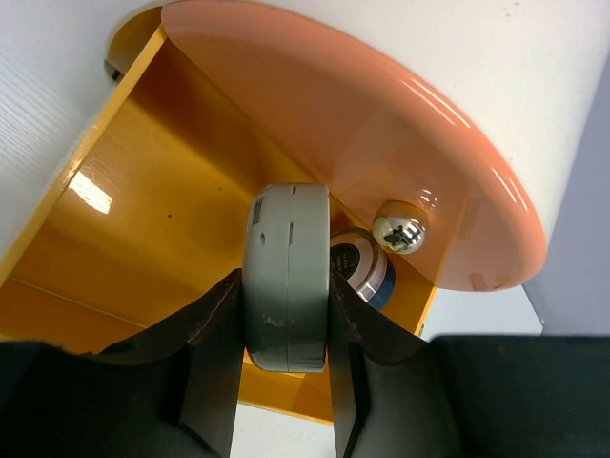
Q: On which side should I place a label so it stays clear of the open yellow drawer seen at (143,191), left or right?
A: right
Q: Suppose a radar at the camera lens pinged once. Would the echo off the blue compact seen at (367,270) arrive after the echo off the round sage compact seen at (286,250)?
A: yes
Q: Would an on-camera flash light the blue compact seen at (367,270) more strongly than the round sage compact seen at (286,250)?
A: no
